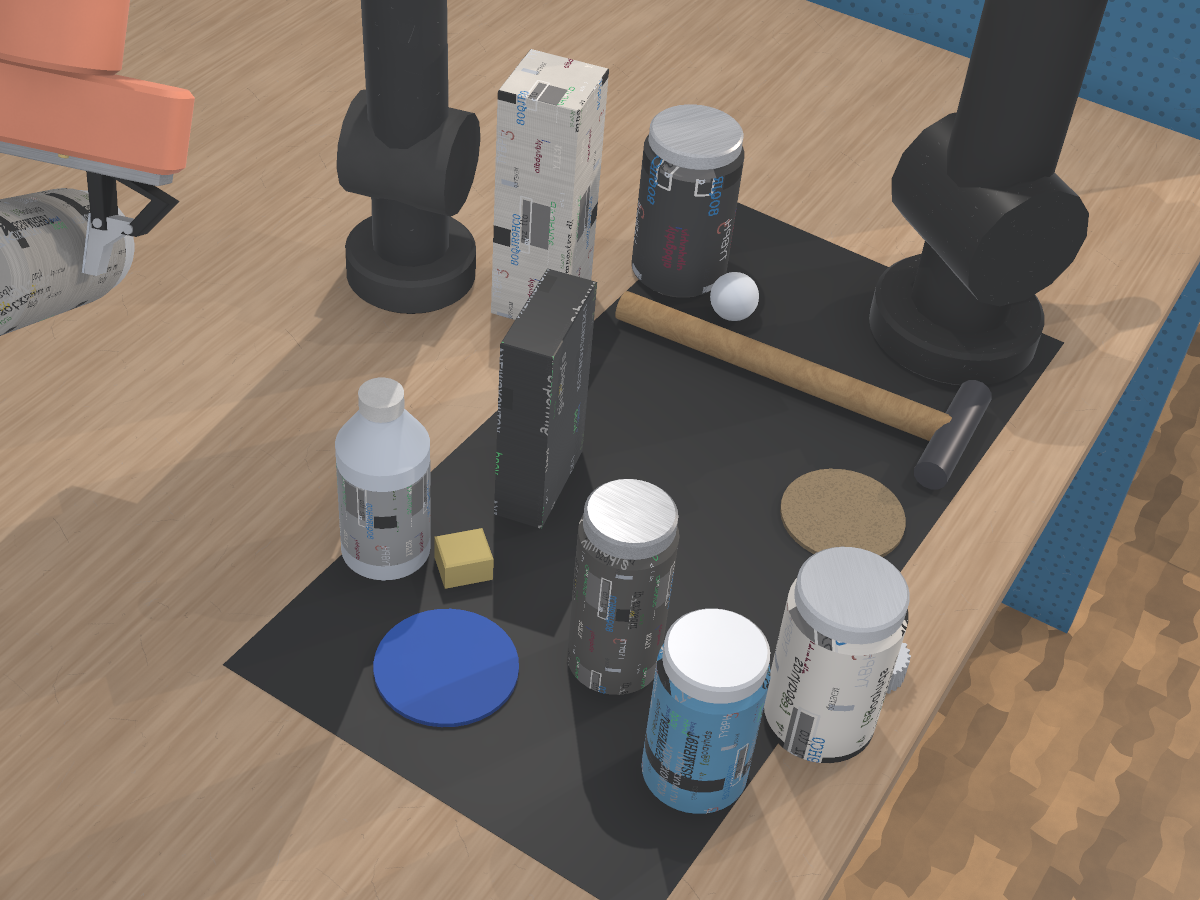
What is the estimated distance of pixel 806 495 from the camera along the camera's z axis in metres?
1.244

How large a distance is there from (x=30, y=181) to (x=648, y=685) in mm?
760

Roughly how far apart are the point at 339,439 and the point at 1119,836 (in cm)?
122.3

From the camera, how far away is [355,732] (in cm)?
106.6

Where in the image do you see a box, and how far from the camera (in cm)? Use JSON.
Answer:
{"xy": [543, 396], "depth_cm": 111.5}

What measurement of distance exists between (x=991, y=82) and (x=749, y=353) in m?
0.284

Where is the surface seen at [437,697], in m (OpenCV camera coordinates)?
(-0.107, 0.164, 1.085)

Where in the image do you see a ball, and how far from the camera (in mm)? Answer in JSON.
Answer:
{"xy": [734, 296], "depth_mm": 1364}

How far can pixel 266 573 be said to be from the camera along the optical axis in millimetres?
1158

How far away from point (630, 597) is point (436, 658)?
0.161m

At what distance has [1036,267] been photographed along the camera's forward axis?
1.292 meters

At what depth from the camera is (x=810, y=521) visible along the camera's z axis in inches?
48.23

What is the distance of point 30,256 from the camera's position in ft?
2.424

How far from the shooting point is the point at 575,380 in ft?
3.849

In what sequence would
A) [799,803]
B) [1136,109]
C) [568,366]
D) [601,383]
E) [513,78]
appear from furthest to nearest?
[1136,109]
[601,383]
[513,78]
[568,366]
[799,803]

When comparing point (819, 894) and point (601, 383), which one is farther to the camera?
point (601, 383)

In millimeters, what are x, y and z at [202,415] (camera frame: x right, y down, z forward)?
(-307, -27, 1267)

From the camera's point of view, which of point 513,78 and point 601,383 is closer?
point 513,78

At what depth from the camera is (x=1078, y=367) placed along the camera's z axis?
138.2 centimetres
